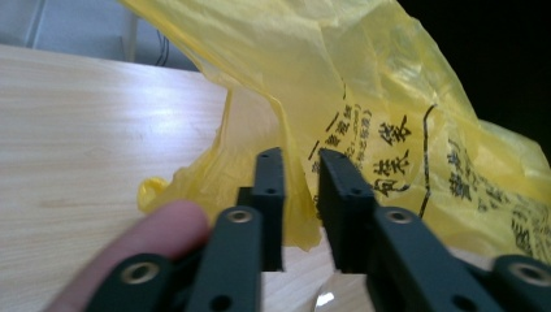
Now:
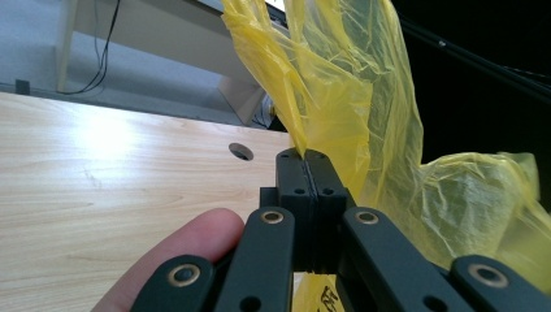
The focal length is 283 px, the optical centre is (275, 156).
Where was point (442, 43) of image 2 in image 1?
out of view
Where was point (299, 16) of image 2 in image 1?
out of view
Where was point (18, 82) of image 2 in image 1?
hidden
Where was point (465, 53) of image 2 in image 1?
out of view
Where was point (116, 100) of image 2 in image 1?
hidden
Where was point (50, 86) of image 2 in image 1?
hidden
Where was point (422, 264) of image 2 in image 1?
on the gripper
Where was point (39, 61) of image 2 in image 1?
[110, 51]
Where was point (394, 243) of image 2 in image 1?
on the gripper
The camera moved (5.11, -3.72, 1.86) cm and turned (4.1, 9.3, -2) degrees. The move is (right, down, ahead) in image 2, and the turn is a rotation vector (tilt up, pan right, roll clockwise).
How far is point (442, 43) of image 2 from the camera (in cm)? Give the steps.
Same point in image 1: out of view, so can't triangulate
Estimated depth ≈ 112.2 cm
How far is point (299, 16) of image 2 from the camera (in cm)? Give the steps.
Same point in image 1: out of view, so can't triangulate
Estimated depth ≈ 14.8 cm
